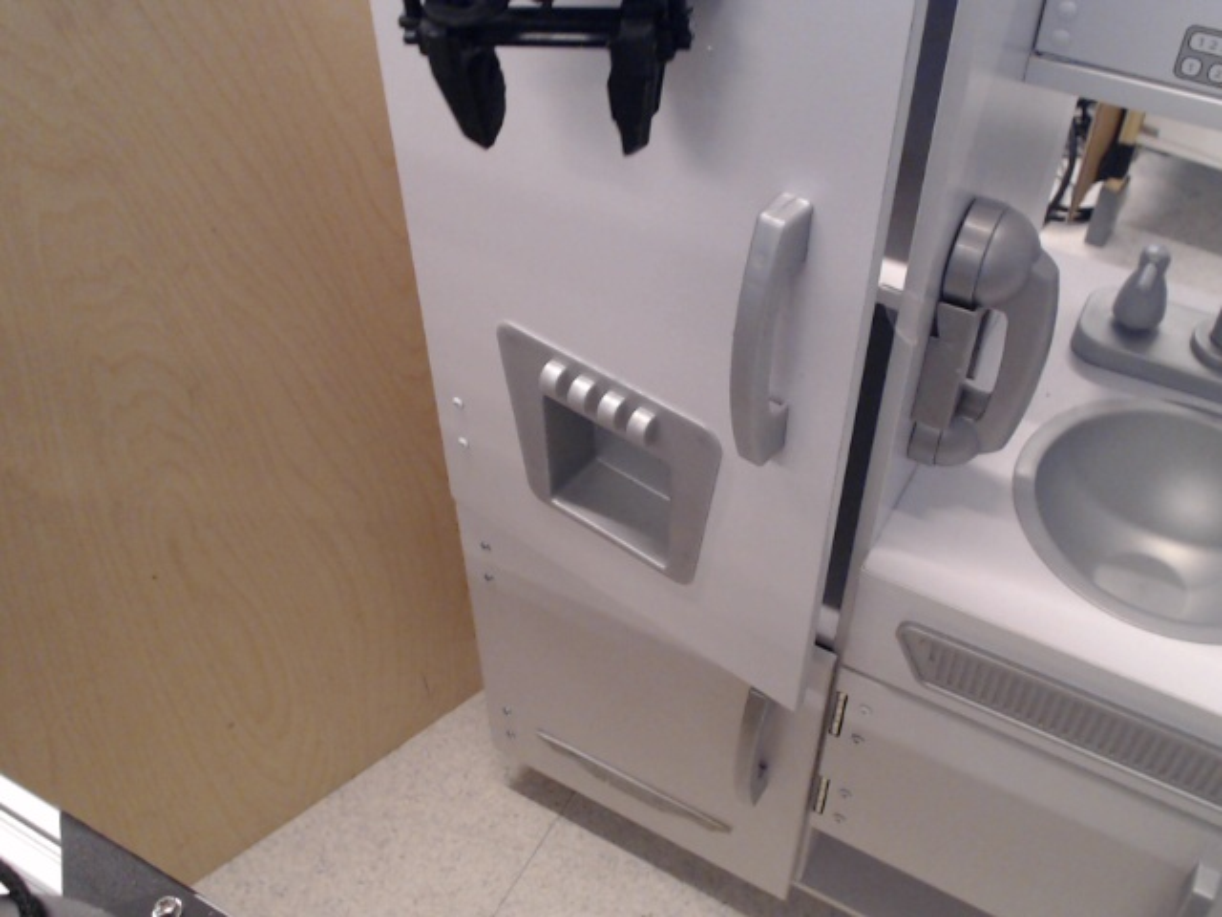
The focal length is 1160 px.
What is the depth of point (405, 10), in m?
0.398
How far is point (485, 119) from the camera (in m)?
0.421
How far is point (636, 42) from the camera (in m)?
0.374
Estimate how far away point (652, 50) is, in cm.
37.8
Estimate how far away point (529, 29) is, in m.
0.390
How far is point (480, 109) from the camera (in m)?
0.414
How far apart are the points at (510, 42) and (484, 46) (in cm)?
2.0
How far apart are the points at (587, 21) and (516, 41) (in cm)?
2.6
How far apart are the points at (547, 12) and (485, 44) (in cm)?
2.4
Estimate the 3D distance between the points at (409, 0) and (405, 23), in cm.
0.8
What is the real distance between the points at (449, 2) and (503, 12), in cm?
1.8
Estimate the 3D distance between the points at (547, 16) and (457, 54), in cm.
3.3
